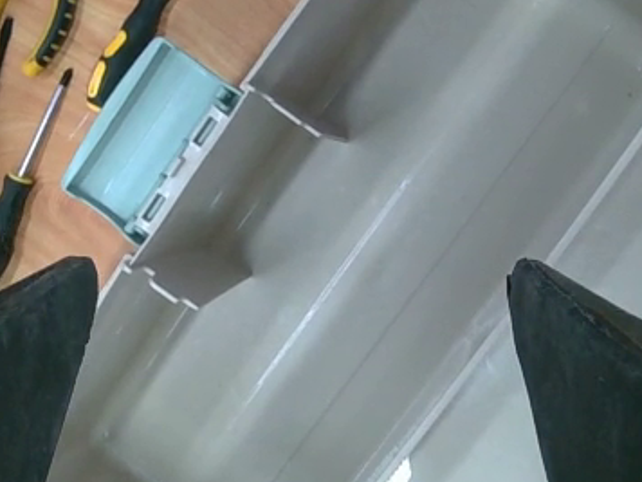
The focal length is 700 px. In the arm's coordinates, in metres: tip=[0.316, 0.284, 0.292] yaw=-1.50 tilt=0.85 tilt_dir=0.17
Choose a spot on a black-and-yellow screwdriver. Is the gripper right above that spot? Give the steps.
Black-and-yellow screwdriver: pixel (128, 38)
Going straight down, the gripper lands at: (367, 211)
Error right in the picture ≈ -0.140 m
Error up in the picture ≈ 0.102 m
Picture right, in the arm's axes = (cos(yaw), sin(yaw)) = (cos(-1.50), sin(-1.50)) = (0.071, -0.997)
Picture up, in the arm's axes = (-sin(yaw), cos(yaw)) = (0.997, 0.071)
Move = error right · picture right + error up · picture up = -0.140 · (0.071, -0.997) + 0.102 · (0.997, 0.071) = (0.092, 0.147) m
Target = tip + move = (0.316, 0.284) + (0.092, 0.147) = (0.408, 0.431) m
Distance to move = √(0.092² + 0.147²) = 0.173 m
Lined up (within 0.02 m)? 0.173 ≥ 0.02, so no
